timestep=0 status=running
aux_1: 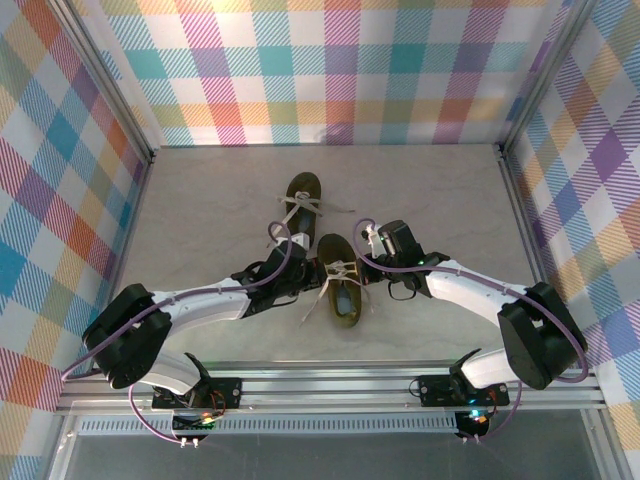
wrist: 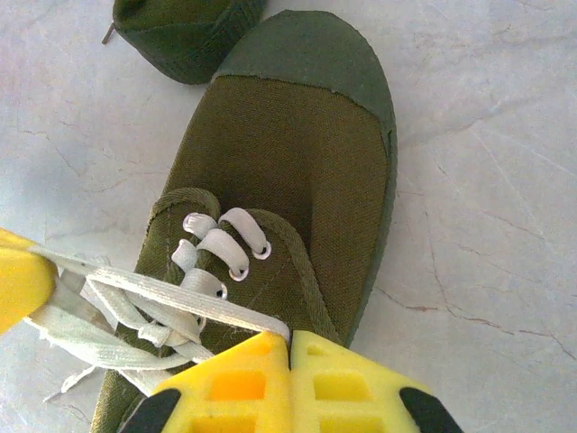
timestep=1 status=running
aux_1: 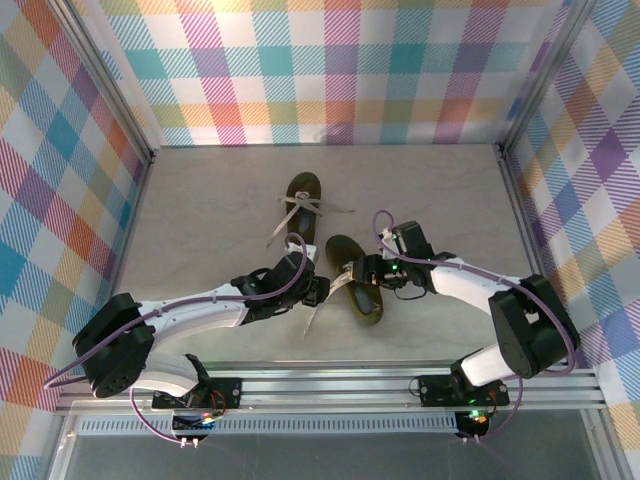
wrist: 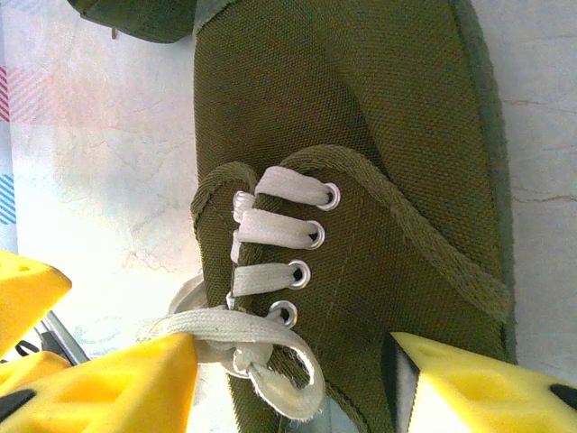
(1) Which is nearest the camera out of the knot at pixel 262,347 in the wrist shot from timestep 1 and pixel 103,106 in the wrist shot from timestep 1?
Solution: The knot at pixel 262,347 in the wrist shot from timestep 1.
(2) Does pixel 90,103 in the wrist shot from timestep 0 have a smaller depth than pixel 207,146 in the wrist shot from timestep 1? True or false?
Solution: False.
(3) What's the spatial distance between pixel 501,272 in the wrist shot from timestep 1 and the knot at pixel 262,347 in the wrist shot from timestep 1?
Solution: 5.9 cm.
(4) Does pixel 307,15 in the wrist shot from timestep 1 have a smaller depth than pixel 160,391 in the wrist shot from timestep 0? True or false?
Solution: False.
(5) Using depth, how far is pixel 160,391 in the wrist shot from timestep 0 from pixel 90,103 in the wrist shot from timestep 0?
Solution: 25.4 cm.
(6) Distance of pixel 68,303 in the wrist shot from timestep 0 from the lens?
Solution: 11.3 cm.
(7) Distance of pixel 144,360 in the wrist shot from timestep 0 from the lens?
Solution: 10.4 cm.
